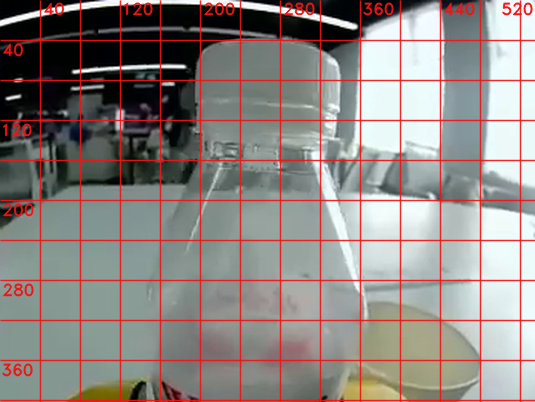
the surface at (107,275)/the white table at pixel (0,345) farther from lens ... surface at (107,275)
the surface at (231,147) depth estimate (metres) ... 0.066
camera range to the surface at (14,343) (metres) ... 0.176
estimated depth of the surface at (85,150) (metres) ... 4.197
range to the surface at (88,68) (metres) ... 4.196
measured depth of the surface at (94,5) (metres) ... 3.138
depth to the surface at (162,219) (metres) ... 0.540
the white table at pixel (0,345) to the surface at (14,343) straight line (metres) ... 0.013
